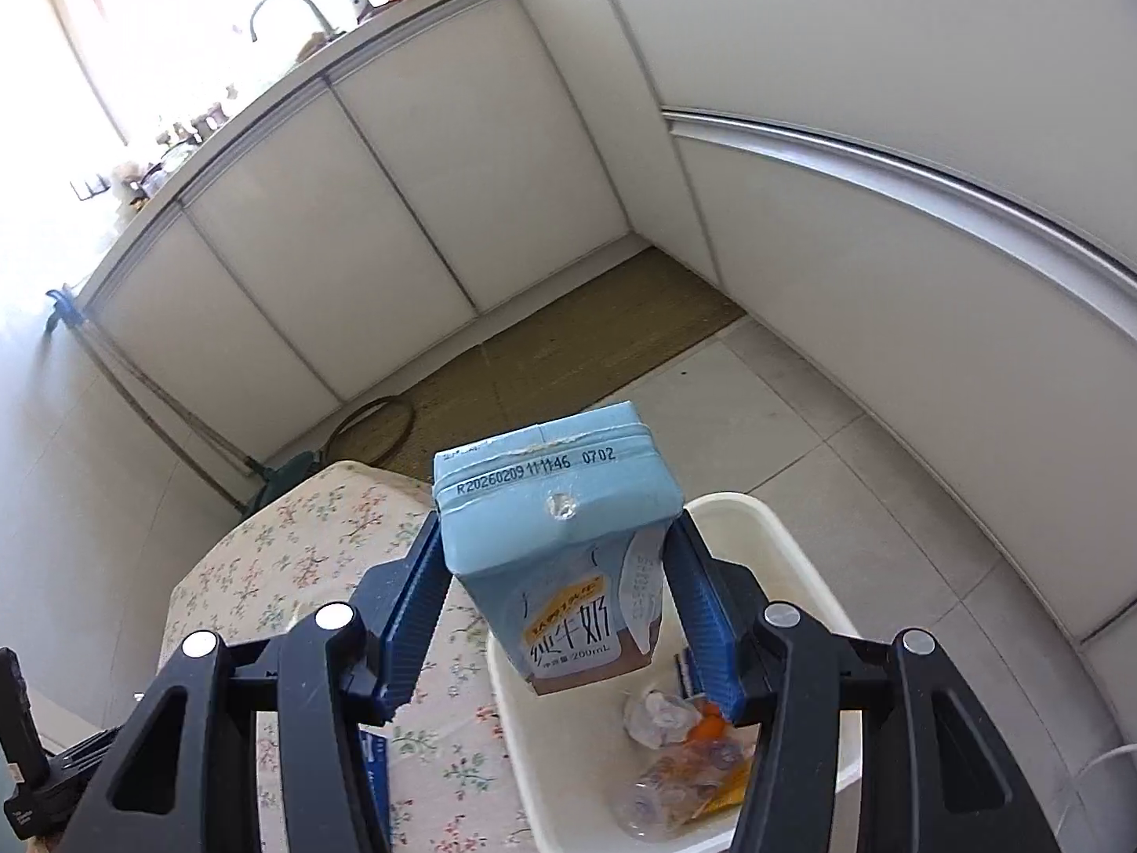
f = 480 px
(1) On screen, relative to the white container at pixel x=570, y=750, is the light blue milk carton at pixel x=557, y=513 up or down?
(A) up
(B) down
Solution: A
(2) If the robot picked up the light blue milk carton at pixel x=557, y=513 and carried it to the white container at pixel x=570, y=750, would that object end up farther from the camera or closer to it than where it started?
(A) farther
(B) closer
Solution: A
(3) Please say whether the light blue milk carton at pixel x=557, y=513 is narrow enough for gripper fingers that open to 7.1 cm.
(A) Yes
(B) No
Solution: A
